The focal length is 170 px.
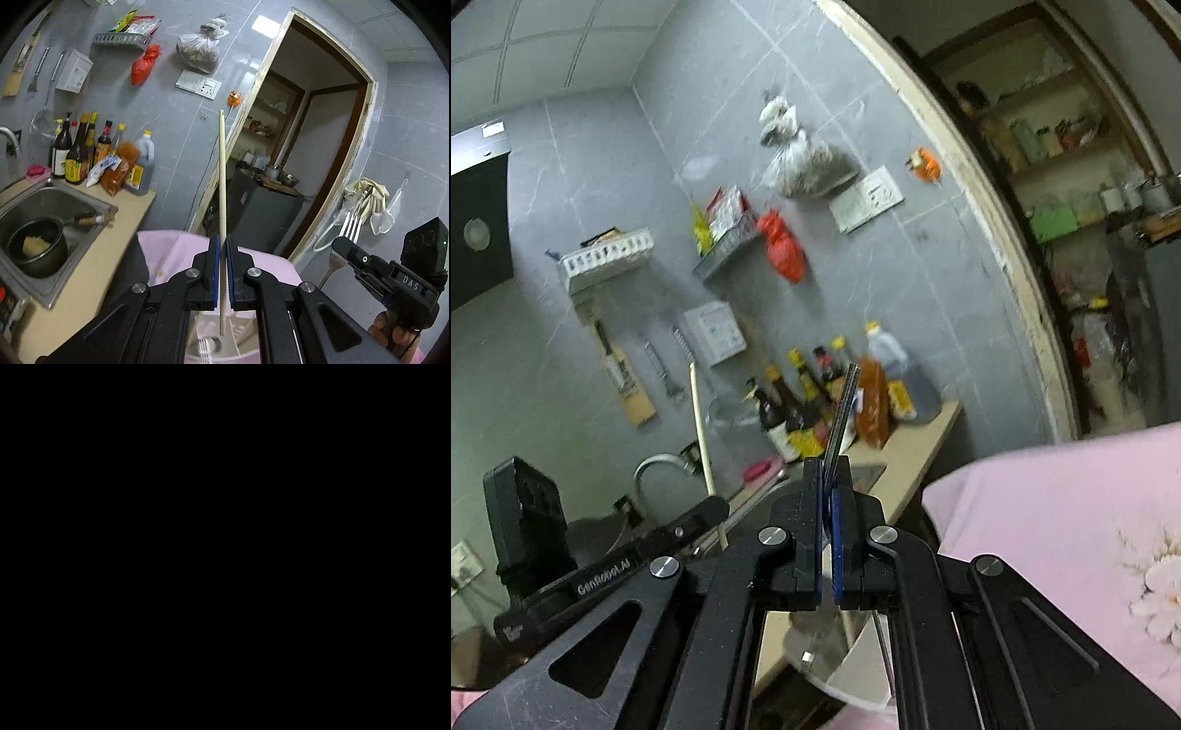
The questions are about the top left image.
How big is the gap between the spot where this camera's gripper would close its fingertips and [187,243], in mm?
368

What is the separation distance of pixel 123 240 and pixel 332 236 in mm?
1084

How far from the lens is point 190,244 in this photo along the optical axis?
474 millimetres

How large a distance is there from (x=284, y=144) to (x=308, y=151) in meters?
0.486

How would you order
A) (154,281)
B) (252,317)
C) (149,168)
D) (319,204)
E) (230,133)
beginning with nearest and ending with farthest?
1. (252,317)
2. (154,281)
3. (149,168)
4. (230,133)
5. (319,204)

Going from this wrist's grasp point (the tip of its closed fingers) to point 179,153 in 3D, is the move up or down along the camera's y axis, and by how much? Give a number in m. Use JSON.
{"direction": "up", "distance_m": 0.210}

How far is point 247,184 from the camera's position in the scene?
1.332 metres

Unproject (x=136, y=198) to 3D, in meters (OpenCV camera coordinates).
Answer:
(-0.332, 0.015, 0.619)

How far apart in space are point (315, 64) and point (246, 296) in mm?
2218

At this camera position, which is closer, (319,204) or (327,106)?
(319,204)

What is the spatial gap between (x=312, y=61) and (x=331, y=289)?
2162 mm

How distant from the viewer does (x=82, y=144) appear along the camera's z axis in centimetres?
45.8

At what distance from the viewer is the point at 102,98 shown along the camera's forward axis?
1.778 ft

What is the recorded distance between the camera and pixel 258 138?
6.760 ft

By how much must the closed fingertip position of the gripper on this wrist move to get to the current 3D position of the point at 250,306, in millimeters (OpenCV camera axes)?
(14, 18, -63)

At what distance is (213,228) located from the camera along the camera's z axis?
1787 millimetres

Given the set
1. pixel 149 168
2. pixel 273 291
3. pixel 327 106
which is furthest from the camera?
pixel 327 106

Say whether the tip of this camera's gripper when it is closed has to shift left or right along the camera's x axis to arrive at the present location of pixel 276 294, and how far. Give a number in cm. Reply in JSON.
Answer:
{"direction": "right", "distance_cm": 2.4}

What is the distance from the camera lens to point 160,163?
0.703 meters

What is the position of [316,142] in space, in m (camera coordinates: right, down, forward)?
(0.901, -0.500, 1.404)

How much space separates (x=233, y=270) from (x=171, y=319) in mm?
43

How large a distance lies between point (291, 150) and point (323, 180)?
29.28 inches

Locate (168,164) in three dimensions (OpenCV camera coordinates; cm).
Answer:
(-22.7, -13.1, 70.9)

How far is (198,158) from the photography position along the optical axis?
0.720 metres

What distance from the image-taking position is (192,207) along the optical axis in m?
0.804

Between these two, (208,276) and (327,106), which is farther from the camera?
(327,106)

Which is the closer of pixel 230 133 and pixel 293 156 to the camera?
pixel 230 133
